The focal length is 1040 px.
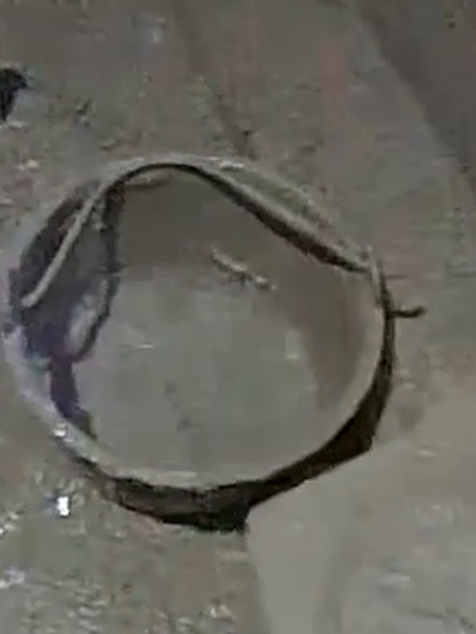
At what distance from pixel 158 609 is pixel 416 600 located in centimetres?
35.8

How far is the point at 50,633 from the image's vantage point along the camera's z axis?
78.7cm

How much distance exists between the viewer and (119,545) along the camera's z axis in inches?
32.15

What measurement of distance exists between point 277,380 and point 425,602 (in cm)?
41.3

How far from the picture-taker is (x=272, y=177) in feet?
2.775

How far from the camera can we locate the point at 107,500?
0.832m

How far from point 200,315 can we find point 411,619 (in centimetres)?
46.3

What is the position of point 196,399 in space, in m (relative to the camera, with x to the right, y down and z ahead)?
(-0.035, 0.067, 0.872)

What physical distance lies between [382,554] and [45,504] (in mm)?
402

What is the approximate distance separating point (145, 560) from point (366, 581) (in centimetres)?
35.9

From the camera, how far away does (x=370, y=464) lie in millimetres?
545

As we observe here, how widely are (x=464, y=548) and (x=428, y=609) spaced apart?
0.031 meters

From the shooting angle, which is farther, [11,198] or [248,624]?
[11,198]

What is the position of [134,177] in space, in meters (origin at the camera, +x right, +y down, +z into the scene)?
(-0.086, -0.116, 0.857)

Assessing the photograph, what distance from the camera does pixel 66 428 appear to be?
2.276ft

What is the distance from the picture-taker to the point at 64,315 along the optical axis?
896mm

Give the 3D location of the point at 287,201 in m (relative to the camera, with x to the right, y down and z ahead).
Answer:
(0.040, -0.092, 0.826)

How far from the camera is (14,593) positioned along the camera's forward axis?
79.6 centimetres

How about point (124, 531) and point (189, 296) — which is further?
point (189, 296)

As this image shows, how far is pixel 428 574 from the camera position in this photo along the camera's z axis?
18.90 inches

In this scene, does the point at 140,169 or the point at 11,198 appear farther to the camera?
the point at 11,198
